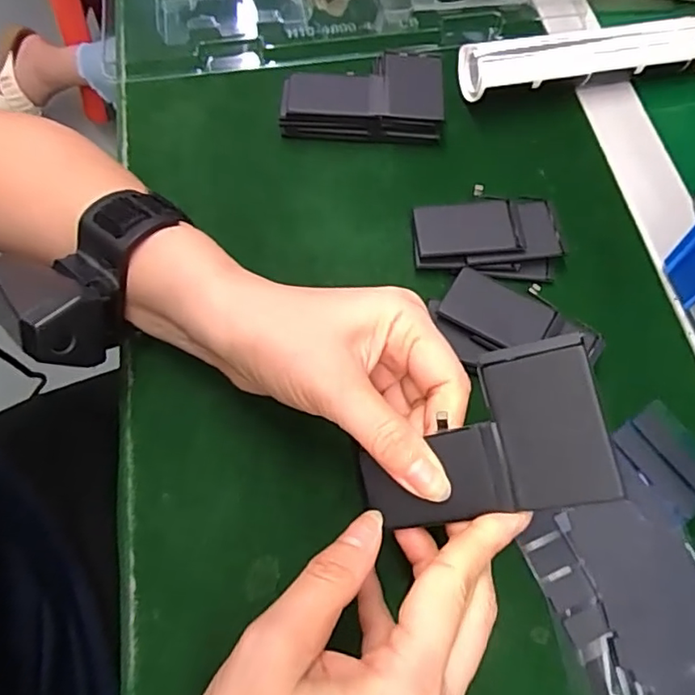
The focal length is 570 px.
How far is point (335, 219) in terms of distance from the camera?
33.3 centimetres

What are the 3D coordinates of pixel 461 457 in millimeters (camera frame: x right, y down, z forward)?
(43, 42, 215)

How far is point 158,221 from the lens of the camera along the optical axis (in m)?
0.257

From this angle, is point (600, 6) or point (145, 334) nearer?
point (145, 334)

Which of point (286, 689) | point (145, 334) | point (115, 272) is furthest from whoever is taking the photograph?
point (145, 334)

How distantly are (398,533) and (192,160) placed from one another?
0.256 metres

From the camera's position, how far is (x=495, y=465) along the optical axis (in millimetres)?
209

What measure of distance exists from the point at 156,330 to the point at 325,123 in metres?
0.168

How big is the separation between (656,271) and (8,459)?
0.490m

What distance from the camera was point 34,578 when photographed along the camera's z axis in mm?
388

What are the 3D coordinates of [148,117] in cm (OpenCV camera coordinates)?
(-12.7, -14.7, 36.4)

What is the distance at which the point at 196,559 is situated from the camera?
25.2 centimetres

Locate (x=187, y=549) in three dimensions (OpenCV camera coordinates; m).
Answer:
(-0.071, 0.090, 0.254)

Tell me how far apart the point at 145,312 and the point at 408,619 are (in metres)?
0.178

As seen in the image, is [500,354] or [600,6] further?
[600,6]

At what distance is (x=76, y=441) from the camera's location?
50.5 cm

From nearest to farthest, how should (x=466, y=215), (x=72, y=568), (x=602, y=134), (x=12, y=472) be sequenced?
1. (x=466, y=215)
2. (x=602, y=134)
3. (x=72, y=568)
4. (x=12, y=472)

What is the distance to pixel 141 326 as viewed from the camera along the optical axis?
10.92 inches

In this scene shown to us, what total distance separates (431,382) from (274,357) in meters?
0.064

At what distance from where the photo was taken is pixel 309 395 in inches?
8.53

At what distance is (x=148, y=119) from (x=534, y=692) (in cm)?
37.7

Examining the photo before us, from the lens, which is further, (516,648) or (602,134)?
(602,134)

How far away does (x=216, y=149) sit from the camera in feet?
1.165
